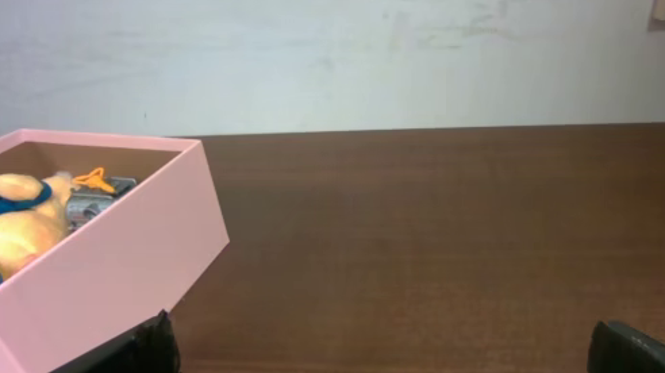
> For the yellow plush duck, what's the left/right correction for the gripper? Reply in plain English.
Maybe 279 millimeters left.
> Project the fingertip-to-yellow plush duck vector onto the approach axis: how long is it? Reply in plain English.
211 millimeters along the approach axis.
